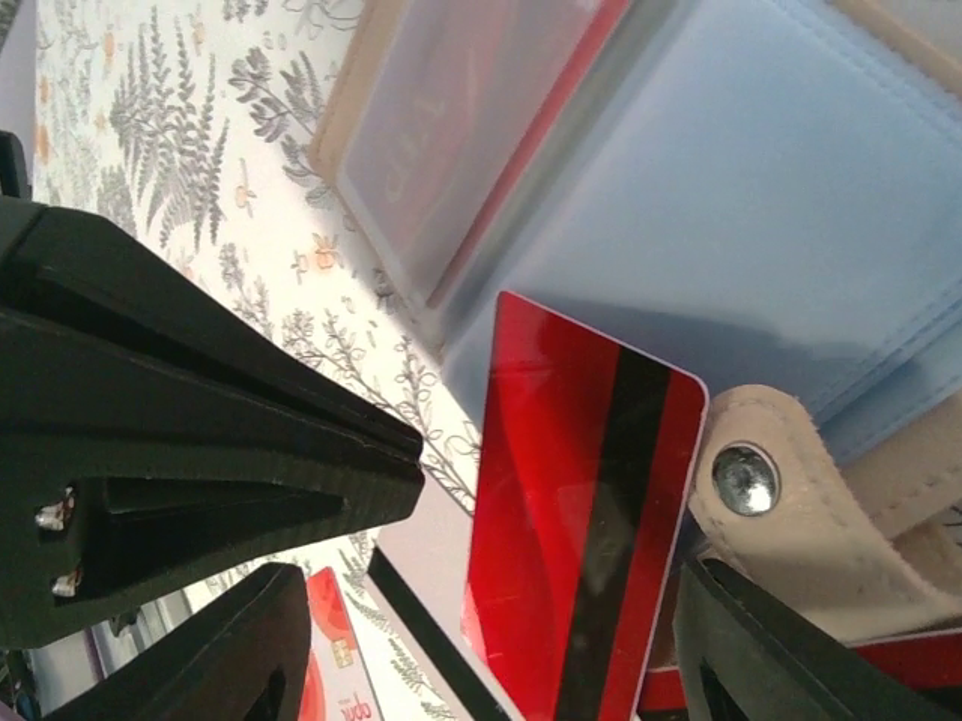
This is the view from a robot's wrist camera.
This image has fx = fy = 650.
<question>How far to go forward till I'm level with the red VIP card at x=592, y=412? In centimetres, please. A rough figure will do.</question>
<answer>Around 2 cm to go.</answer>
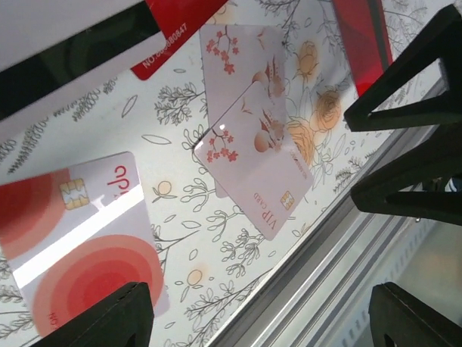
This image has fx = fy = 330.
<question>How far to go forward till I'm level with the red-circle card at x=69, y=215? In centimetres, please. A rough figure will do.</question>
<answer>Around 4 cm to go.</answer>
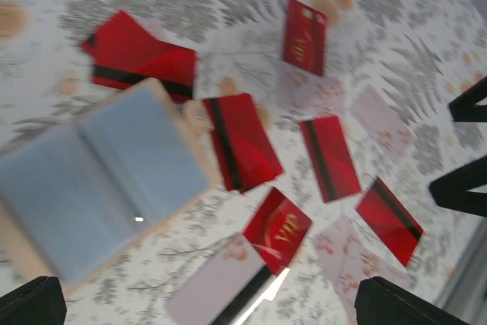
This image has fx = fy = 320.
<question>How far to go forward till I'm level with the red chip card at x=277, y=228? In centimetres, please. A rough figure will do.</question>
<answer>Around 17 cm to go.</answer>
